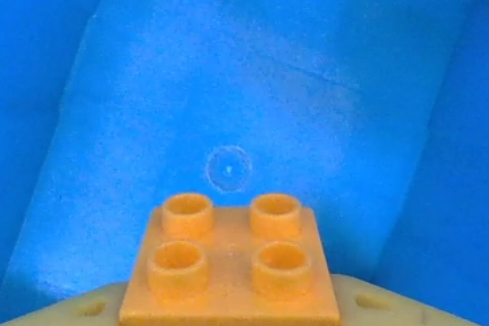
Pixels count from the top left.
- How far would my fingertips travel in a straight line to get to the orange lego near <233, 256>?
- about 0.015 m
